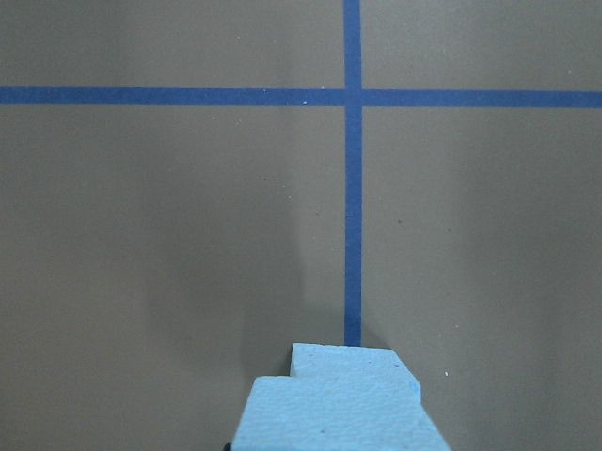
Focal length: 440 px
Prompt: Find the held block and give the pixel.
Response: [339, 417]

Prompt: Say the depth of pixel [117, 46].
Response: ~25.0cm

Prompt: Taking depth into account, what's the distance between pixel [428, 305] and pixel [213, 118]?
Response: ~16.8cm

